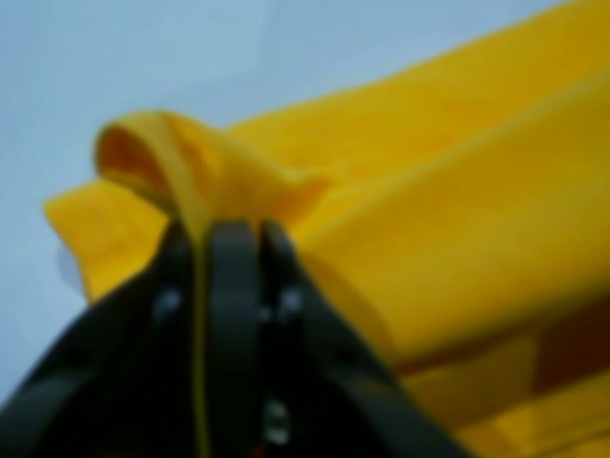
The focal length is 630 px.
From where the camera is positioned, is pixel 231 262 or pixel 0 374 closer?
pixel 231 262

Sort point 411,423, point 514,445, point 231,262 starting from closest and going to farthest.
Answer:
point 411,423
point 231,262
point 514,445

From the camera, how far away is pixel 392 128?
18.2 centimetres

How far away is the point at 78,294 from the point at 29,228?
30 mm

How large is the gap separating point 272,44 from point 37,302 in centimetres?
11.0

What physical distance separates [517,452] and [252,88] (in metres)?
0.127

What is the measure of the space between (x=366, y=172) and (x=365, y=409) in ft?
0.362

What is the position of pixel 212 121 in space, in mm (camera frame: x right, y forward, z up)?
(-30, 199, 33)

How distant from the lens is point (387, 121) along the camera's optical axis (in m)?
0.183

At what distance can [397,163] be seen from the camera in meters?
0.179

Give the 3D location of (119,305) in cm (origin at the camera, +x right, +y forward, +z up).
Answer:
(-2.8, 9.2, -1.1)

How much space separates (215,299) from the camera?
3.80 inches

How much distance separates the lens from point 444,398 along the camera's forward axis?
0.158 metres

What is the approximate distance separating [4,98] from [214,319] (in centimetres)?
16.0

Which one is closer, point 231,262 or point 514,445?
point 231,262

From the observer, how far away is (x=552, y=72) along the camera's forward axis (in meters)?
0.185

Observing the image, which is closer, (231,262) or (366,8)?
(231,262)

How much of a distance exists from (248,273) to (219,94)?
11.4cm

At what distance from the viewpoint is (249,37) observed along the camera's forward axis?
0.675 ft

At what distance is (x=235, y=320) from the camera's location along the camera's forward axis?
3.75 inches

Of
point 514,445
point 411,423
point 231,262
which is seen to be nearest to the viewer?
point 411,423

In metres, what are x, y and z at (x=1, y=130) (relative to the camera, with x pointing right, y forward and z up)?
(-0.104, 0.209, 0.034)

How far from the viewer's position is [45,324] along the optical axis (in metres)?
0.187
